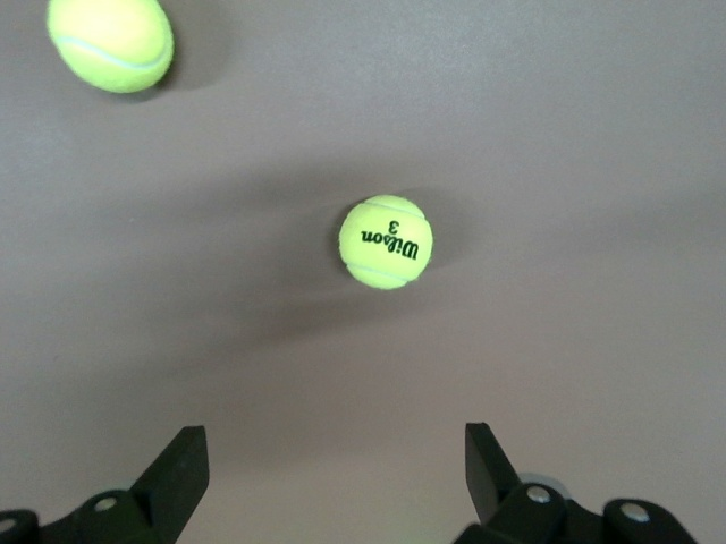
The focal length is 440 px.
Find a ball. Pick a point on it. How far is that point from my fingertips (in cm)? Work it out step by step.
Where the fingertips would meet: at (336, 433), depth ~ 16.4 cm
Ball: at (387, 237), depth ~ 29.7 cm
Forward = object depth - fingertip depth = 29.7 - 16.4 = 13.3 cm
Right of the fingertips ~ 2.5 cm
Down from the fingertips ~ -8.4 cm
Straight-line distance = sqrt(forward**2 + right**2 + down**2) = sqrt(13.3**2 + 2.5**2 + (-8.4)**2) = 15.9 cm
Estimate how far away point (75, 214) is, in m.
0.35
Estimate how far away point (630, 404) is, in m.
0.42
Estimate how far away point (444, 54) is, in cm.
31.2
